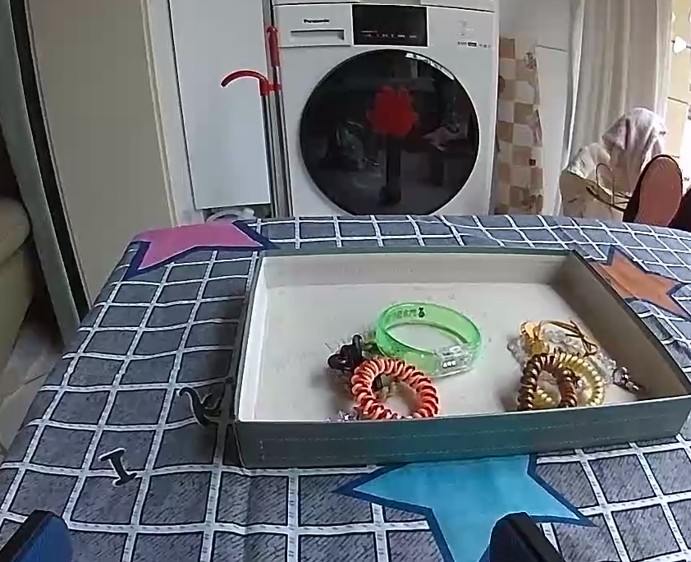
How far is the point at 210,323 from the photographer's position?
15.46 inches

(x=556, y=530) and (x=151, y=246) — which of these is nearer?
(x=556, y=530)

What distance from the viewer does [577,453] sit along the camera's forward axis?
272 millimetres

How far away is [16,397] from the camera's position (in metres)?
1.095

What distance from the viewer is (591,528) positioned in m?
0.223

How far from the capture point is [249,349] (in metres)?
0.313

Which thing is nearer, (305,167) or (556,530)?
(556,530)

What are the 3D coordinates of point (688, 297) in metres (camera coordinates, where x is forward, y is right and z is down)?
(0.454, 0.369, -0.001)

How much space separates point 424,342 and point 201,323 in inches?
6.92

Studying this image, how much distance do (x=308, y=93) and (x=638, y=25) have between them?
0.895 meters

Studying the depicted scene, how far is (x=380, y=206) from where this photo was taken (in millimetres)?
1440

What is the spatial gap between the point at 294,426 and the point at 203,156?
123.7 centimetres

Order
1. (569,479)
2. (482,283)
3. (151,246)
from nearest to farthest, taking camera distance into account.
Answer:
(569,479) < (482,283) < (151,246)

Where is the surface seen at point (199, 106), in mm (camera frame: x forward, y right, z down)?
(1282, -376, -485)

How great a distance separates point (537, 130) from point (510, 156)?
4.99 inches

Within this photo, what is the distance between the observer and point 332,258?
43.5 centimetres

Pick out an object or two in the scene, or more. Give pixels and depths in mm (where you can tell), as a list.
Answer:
- shallow grey-green tray [463, 444]: 261 mm
- green bangle [429, 336]
- black clip [347, 353]: 317 mm
- orange coil hair tie [394, 387]
- small black hairpin [118, 467]: 261 mm

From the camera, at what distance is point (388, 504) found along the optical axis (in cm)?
24.0
